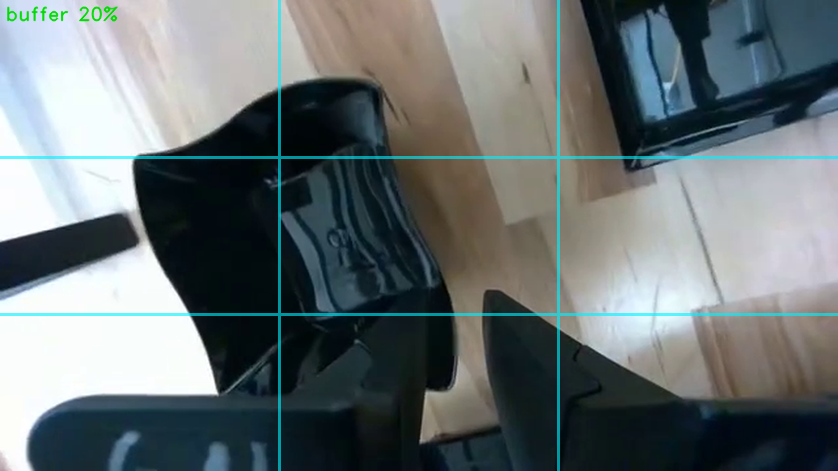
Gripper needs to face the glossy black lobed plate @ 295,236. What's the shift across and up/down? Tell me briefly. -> Move 5.4 centimetres left and 0.7 centimetres up to align with the glossy black lobed plate @ 295,236.
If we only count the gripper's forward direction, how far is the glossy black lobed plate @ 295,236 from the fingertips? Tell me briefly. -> 4.0 centimetres or so.
